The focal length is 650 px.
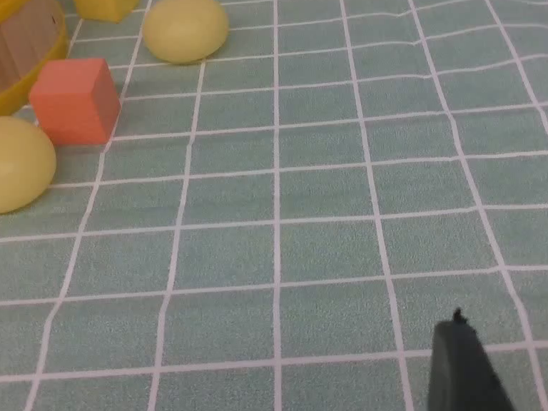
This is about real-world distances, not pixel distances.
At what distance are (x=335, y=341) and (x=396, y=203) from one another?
87mm

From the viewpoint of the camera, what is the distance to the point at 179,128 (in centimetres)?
40.2

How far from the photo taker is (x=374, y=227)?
0.317 meters

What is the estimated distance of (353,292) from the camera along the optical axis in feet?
0.952

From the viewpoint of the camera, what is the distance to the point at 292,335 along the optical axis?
0.908 feet

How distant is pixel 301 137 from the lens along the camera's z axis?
36.9cm

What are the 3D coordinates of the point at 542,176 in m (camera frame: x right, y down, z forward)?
(0.136, -0.015, 0.330)

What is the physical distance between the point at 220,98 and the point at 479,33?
177 millimetres

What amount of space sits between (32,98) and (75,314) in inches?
5.65

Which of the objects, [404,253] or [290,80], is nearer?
[404,253]

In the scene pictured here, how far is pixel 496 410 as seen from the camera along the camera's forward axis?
8.4cm

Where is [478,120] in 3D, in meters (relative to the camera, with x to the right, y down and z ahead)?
(0.116, -0.048, 0.368)

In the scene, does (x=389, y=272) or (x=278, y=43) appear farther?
(x=278, y=43)

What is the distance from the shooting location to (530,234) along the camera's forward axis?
0.997 feet

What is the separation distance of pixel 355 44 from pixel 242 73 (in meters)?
0.079

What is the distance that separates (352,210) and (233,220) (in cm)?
6.1

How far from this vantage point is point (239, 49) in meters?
0.465

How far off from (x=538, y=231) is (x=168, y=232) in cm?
17.9

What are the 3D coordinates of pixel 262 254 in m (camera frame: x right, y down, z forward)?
(-0.005, 0.024, 0.314)

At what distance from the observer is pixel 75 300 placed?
0.990ft

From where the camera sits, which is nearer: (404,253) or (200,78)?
(404,253)
